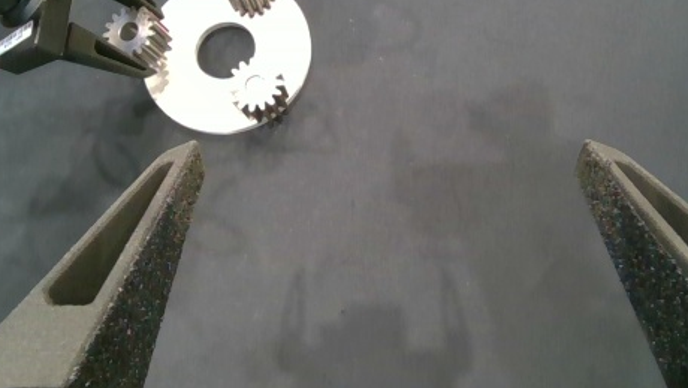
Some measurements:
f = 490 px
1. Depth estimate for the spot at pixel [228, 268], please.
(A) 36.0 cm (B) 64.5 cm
(A) 36.0 cm
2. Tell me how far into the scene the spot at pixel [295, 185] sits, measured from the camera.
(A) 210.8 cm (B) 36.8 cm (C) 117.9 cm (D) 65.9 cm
(B) 36.8 cm
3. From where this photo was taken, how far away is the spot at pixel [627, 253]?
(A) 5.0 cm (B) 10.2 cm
(B) 10.2 cm
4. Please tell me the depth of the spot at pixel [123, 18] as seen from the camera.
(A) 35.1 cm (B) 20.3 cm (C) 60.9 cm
(A) 35.1 cm
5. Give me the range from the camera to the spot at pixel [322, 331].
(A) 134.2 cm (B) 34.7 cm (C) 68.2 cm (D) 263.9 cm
(B) 34.7 cm
